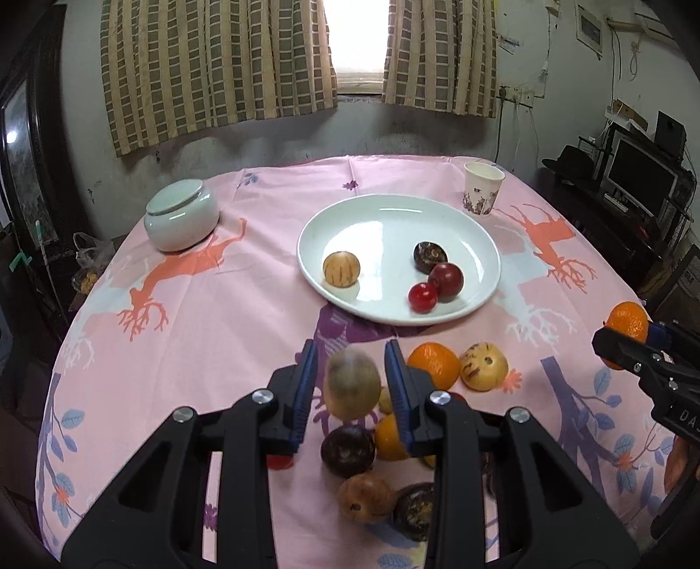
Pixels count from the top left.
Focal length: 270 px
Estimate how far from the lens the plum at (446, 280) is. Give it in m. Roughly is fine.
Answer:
About 0.27 m.
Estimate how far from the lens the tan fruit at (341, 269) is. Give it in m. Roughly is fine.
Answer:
About 0.29 m.
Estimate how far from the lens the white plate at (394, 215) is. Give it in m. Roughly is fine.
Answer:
About 0.41 m.
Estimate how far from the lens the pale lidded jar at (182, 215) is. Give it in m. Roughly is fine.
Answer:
About 0.35 m.
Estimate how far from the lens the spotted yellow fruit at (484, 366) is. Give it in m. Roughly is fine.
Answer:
About 0.21 m.
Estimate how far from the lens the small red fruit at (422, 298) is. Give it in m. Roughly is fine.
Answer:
About 0.26 m.
